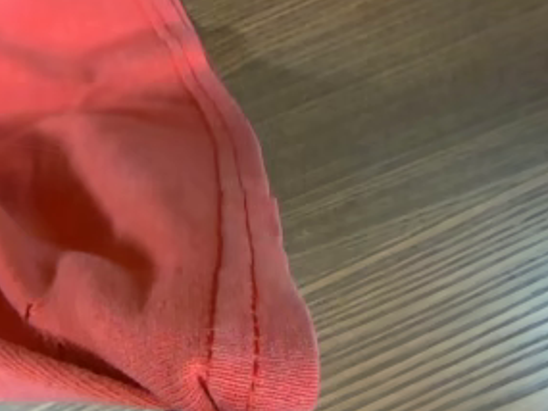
the surface at [35, 66] → the surface at [187, 56] length ... 3.1 inches
the surface at [275, 39] depth (from camera) ... 12.9 inches
Distance (the surface at [245, 145], the surface at [145, 131]) ... 2.0 inches
